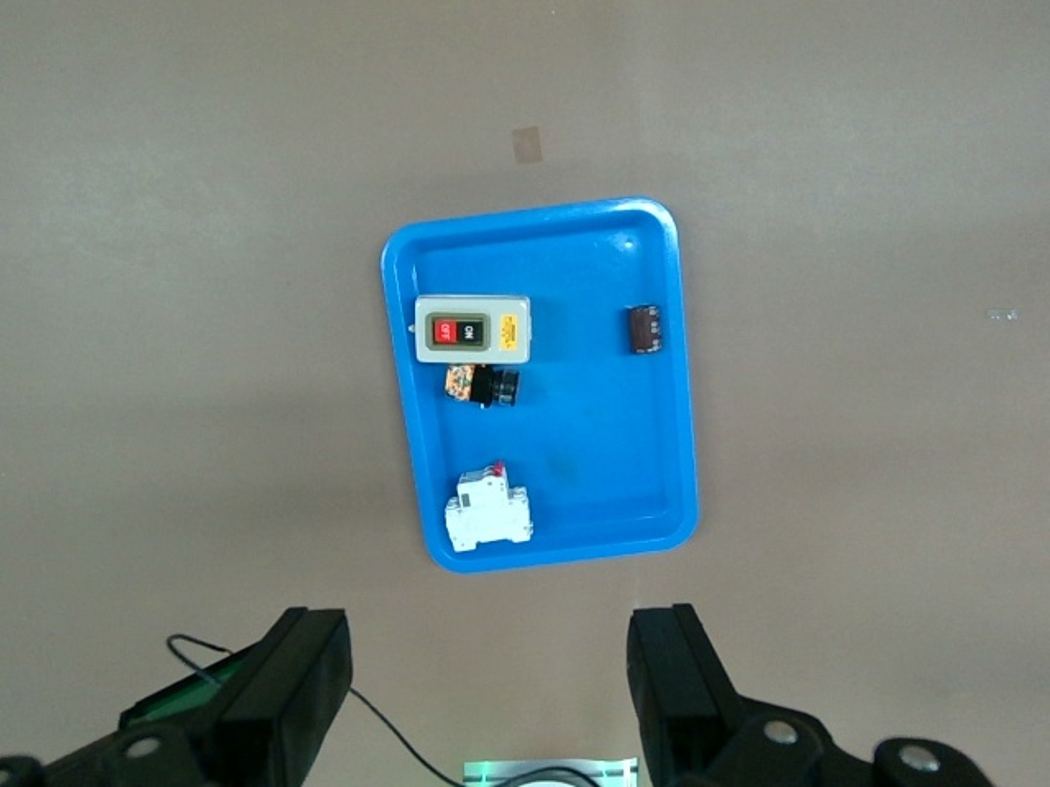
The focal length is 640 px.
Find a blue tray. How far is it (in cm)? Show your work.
Location: (596, 435)
Edge pixels: (524, 210), (566, 562)
Size in pixels = sqrt((566 - 524)**2 + (562 - 210)**2) = 354 px
True size ~ 32.9 cm
Depth = focal length * true size / size in pixels = 640 * 32.9 / 354 = 59.5 cm
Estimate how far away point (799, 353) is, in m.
0.605
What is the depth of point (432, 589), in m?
0.651
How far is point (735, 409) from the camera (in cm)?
61.5
